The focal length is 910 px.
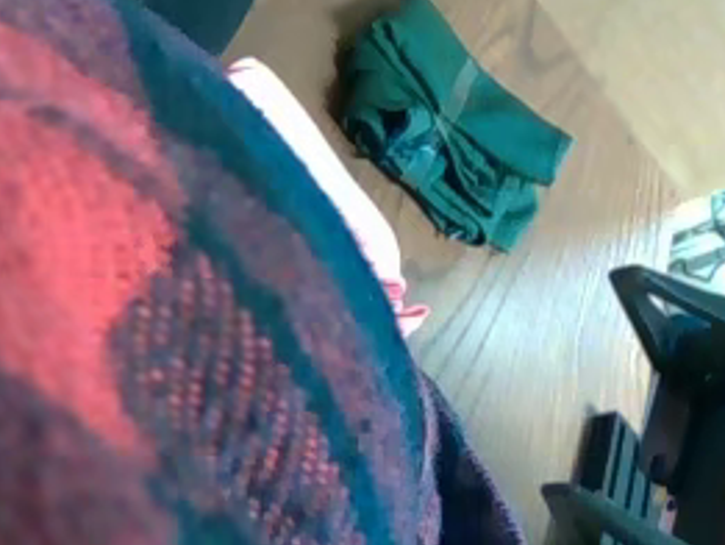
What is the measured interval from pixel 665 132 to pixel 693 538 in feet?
2.04

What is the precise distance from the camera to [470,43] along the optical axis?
75.4cm

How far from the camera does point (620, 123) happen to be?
0.92 meters

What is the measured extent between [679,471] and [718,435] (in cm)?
2.2

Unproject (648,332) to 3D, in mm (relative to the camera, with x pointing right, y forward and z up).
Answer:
(125, 415, -26)

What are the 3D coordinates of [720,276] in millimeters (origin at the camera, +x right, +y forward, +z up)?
(1036, 2745, -10)

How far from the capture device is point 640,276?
38.9 centimetres

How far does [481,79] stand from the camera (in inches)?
26.17

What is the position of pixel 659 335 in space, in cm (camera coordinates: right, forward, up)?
(13.0, 41.5, -2.7)

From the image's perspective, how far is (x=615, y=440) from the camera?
26.77 inches

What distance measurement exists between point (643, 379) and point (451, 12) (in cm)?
34.2

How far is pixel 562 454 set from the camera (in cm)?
65.4

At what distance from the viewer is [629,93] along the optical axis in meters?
0.91

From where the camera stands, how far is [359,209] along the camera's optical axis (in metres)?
0.51

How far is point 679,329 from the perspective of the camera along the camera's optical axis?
16.14 inches
